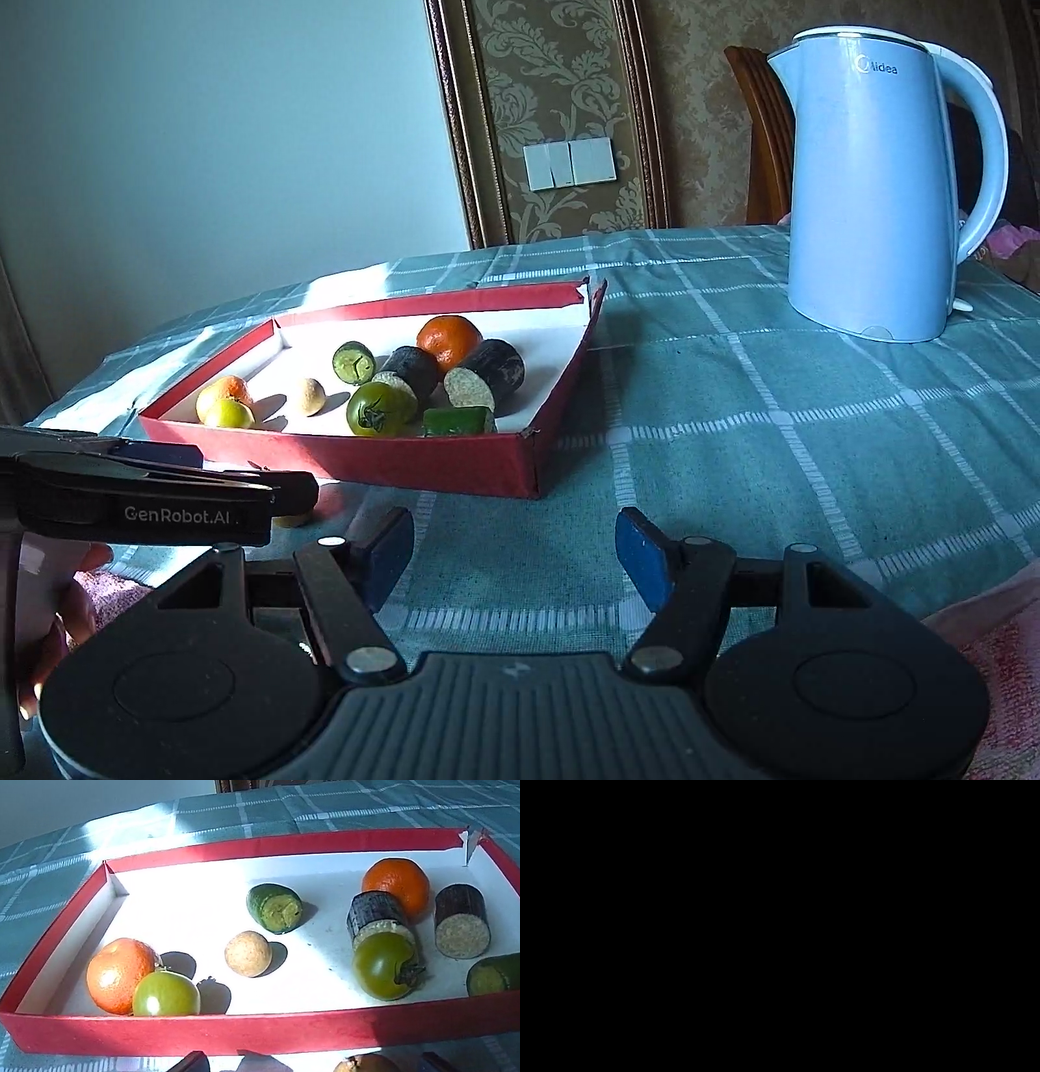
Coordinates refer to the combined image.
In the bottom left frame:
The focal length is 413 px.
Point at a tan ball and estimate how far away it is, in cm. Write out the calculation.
Pixel: (247, 954)
Edge pixels: (234, 972), (264, 936)
Size in pixels = sqrt((264 - 234)**2 + (972 - 936)**2) = 47 px
Real size ~ 2.5 cm
Distance = focal length * real size / size in pixels = 413 * 2.5 / 47 = 22.0 cm
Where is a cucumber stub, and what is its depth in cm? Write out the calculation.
Pixel: (275, 907)
Edge pixels: (249, 890), (299, 922)
Size in pixels = sqrt((299 - 249)**2 + (922 - 890)**2) = 59 px
Real size ~ 3.8 cm
Distance = focal length * real size / size in pixels = 413 * 3.8 / 59 = 26.6 cm
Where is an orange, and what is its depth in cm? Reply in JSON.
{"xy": [119, 973], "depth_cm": 19.5}
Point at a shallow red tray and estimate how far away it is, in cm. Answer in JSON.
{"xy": [193, 1033], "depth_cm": 17.4}
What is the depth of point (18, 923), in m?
0.31
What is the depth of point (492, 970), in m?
0.18
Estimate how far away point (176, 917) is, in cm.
28.9
